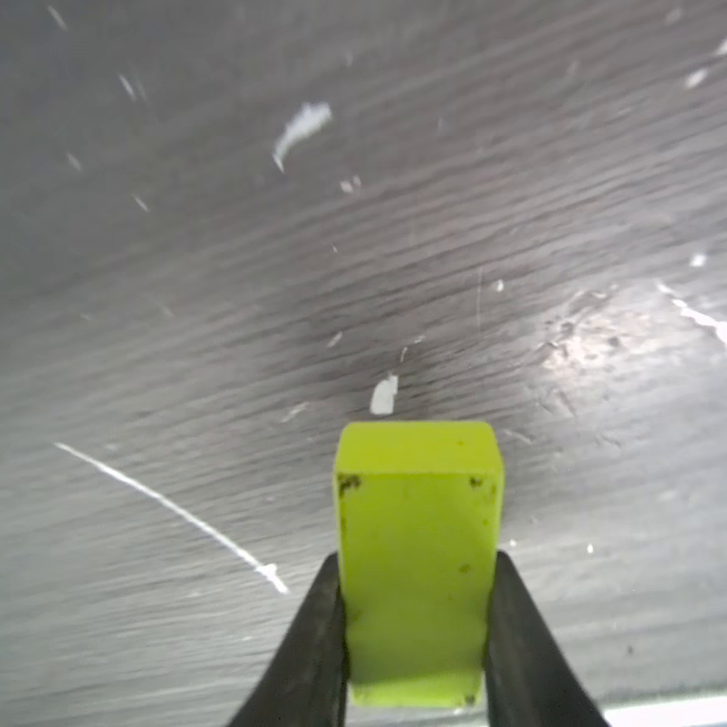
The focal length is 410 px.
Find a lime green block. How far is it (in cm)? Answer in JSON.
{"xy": [416, 473], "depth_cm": 6.9}
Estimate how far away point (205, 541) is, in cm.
12.5
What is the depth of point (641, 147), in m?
0.085
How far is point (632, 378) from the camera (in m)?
0.101
